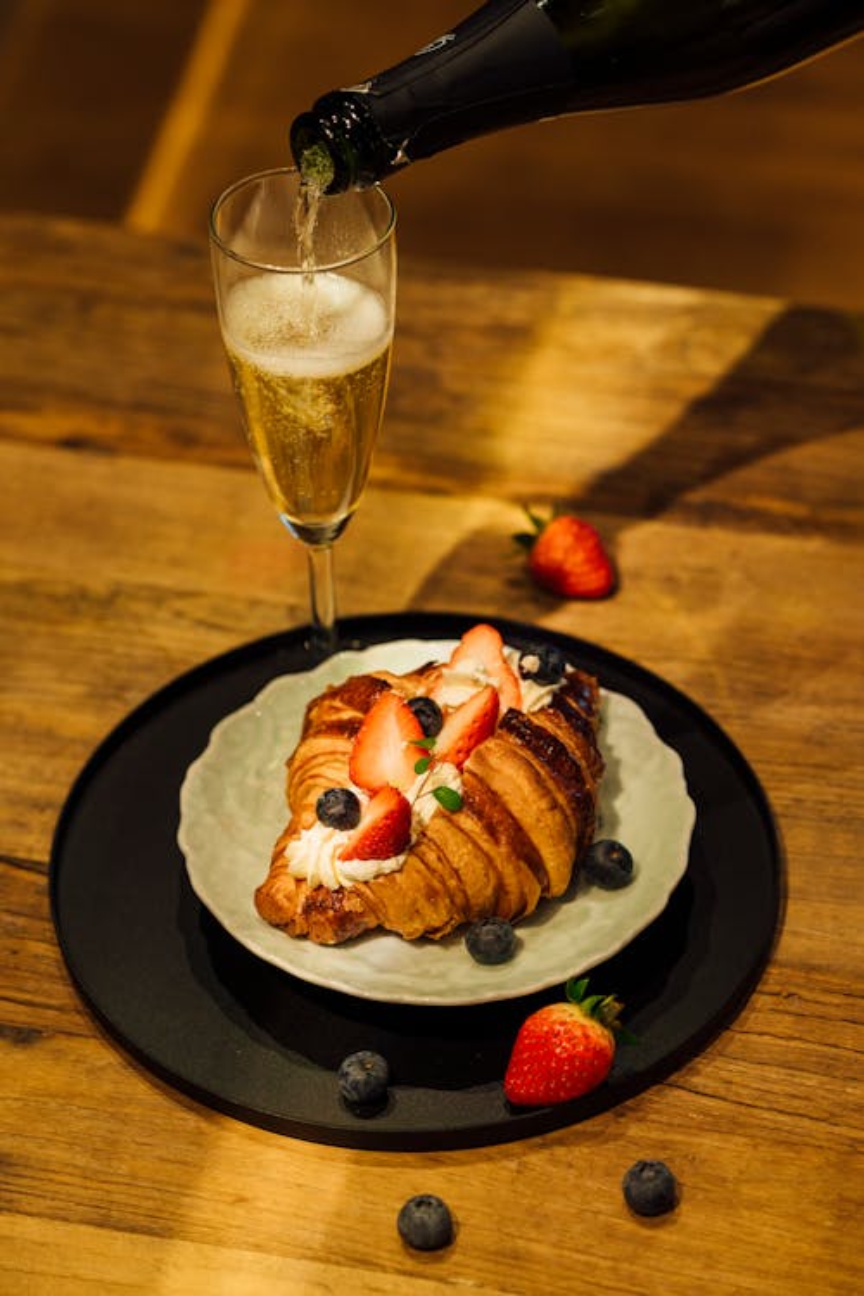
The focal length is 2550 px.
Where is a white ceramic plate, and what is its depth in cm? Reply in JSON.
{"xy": [393, 961], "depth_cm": 78.8}
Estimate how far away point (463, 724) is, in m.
0.81
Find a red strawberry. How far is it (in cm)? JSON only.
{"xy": [564, 1049], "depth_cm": 75.3}
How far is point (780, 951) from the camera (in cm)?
81.3
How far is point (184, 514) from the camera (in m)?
0.99
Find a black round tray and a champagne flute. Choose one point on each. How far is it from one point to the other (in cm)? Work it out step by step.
Black round tray: at (315, 1029), depth ≈ 78.4 cm
Champagne flute: at (306, 351), depth ≈ 81.7 cm
Difference in the image plane ≈ 21.2 cm
Depth difference = 81.7 − 78.4 = 3.3 cm
Distance = √(difference in the image plane² + depth difference²) = √(21.2² + 3.3²) = 21.5 cm
